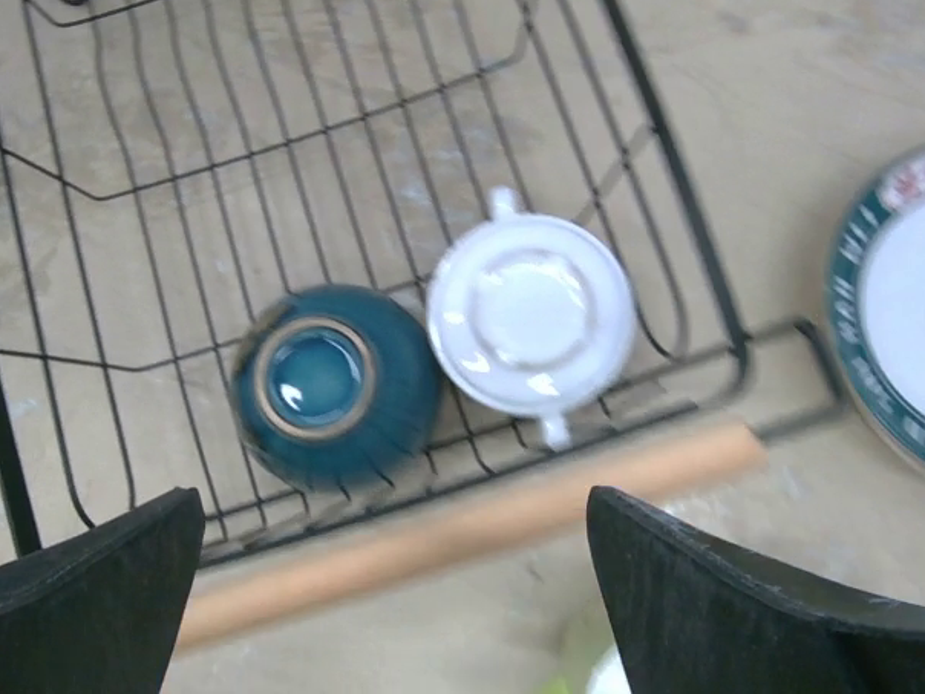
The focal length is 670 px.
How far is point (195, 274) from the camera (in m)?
0.443
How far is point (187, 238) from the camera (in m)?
0.448
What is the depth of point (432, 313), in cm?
34.8
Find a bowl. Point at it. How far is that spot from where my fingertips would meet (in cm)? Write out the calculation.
Where the fingertips would meet: pixel (390, 498), depth ≈ 14.6 cm
Bowl: pixel (337, 379), depth ≈ 33.1 cm
Ahead = object depth - fingertip depth = 33.1 - 14.6 = 18.5 cm
Right of the fingertips ≈ -2.9 cm
Down from the fingertips ≈ -1.4 cm
Straight-line distance = √(ahead² + right² + down²) = √(18.5² + (-2.9)² + (-1.4)²) = 18.8 cm
